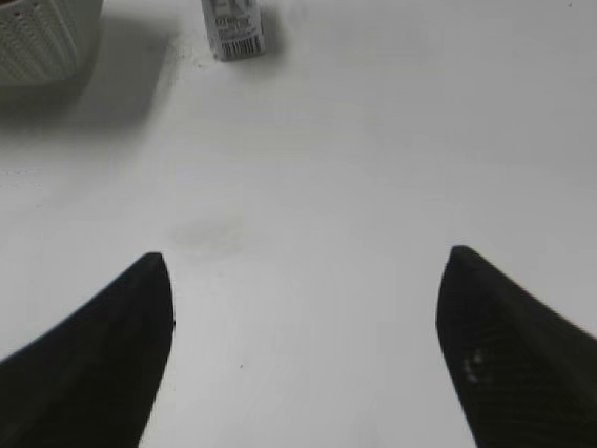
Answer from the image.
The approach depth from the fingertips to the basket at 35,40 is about 10 in.
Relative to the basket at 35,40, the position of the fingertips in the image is lower.
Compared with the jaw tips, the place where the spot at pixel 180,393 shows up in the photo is lower.
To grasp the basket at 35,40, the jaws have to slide left.
